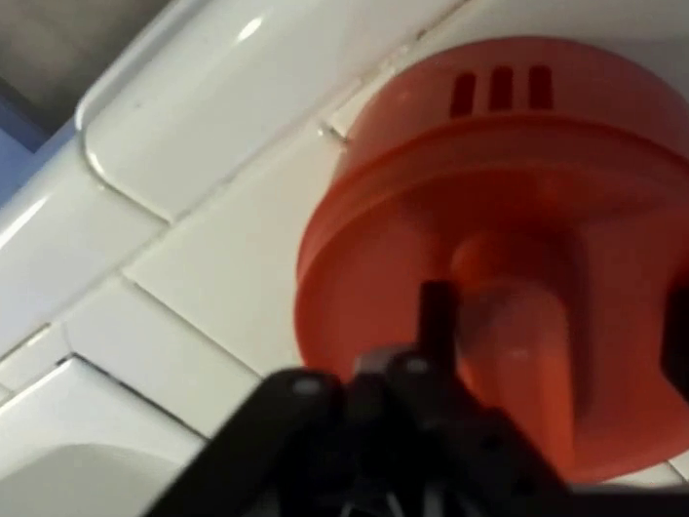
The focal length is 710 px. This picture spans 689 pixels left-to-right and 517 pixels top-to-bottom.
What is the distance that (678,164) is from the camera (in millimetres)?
146

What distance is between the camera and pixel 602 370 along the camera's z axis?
0.564ft

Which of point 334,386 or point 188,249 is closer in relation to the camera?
point 334,386

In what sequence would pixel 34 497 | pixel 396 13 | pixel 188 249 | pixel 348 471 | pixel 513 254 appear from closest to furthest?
1. pixel 348 471
2. pixel 513 254
3. pixel 396 13
4. pixel 188 249
5. pixel 34 497

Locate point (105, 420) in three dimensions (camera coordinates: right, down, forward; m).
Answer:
(-0.111, 0.076, 0.355)

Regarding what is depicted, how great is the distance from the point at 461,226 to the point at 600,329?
0.044m

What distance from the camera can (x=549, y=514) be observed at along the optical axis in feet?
0.262

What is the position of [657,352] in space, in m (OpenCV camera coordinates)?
(0.076, 0.023, 0.166)

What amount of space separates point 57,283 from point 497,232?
0.671ft

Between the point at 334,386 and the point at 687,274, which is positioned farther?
the point at 687,274

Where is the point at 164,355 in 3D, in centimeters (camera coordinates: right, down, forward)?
(-7.5, 4.1, 31.6)

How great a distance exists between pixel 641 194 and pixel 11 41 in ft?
4.803

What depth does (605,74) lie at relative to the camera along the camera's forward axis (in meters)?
0.171

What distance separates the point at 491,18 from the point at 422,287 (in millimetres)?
79

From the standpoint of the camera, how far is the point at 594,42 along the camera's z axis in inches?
7.19

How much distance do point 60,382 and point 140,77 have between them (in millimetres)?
166

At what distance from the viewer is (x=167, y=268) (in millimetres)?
279

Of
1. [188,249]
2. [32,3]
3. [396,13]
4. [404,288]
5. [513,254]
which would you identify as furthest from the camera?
[32,3]

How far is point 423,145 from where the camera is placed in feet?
0.515

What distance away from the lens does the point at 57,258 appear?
0.288m

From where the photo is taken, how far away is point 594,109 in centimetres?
15.4

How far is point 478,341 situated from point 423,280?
0.026m

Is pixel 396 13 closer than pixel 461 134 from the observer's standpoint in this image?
No
